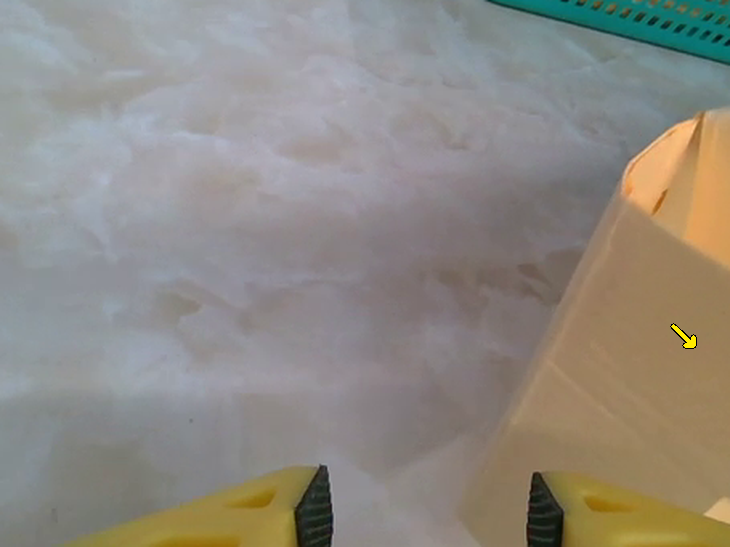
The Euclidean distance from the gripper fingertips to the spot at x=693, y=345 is 50 mm.
